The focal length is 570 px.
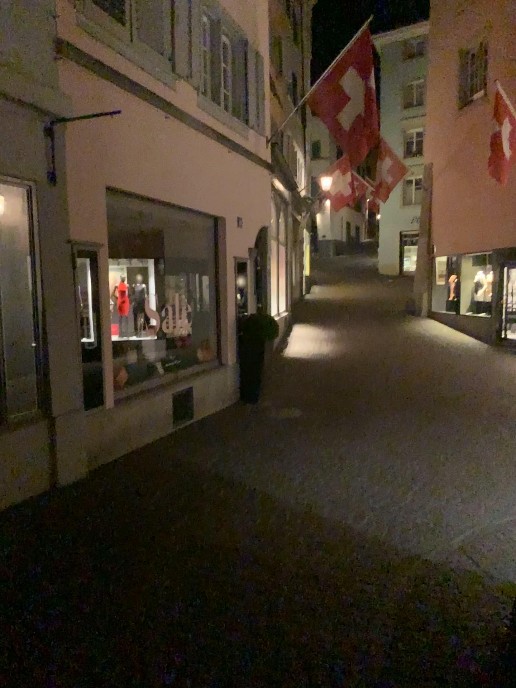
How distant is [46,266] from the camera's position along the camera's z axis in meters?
4.65

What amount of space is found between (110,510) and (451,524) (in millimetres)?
2618

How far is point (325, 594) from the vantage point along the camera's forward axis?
10.7 feet

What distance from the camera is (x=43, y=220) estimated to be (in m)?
4.60

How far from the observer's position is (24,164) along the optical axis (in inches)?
173

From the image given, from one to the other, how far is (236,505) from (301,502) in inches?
21.6

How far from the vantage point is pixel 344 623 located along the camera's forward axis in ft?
9.77

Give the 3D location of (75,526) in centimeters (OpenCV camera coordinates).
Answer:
(-124, 130, 392)

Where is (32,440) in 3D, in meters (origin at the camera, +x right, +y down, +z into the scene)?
(-1.76, 0.82, 4.49)

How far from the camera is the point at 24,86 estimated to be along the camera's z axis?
4328 mm

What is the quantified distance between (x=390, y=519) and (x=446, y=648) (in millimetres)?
1760

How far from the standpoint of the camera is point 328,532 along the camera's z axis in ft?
13.8

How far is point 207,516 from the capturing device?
168 inches

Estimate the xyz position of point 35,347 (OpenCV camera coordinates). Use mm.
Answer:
(-1764, 81, 4566)

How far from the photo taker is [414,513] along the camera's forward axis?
4.64 metres
